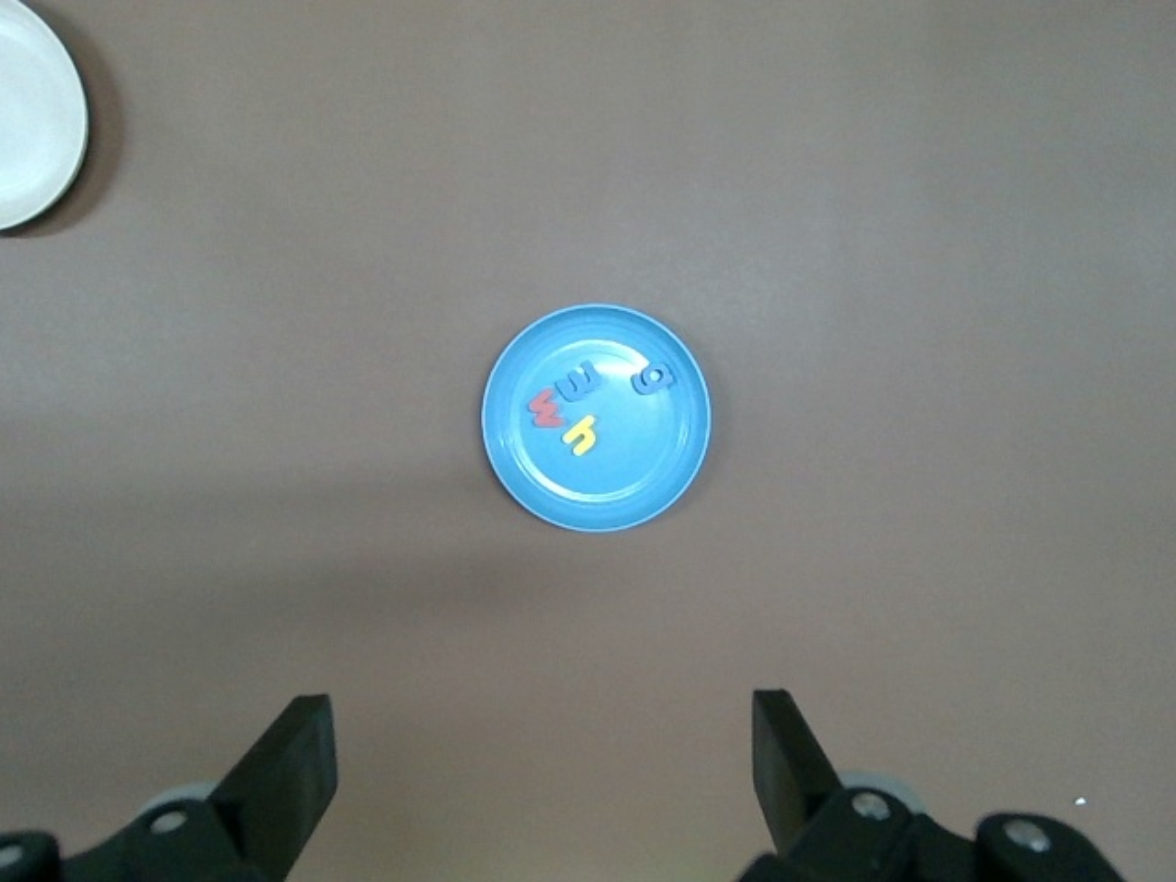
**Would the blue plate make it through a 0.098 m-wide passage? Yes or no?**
No.

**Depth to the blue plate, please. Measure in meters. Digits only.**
0.630

